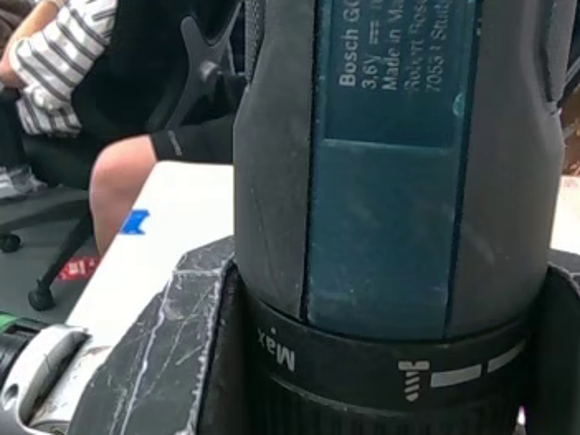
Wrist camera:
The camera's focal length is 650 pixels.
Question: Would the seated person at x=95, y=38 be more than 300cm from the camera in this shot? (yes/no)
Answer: No.

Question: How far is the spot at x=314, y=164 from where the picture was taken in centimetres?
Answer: 6.4cm.

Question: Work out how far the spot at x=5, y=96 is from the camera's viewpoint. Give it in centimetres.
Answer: 152.4cm.

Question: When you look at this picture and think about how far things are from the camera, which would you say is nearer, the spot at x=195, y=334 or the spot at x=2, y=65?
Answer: The spot at x=195, y=334.

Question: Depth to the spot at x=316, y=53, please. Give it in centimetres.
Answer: 6.1cm.

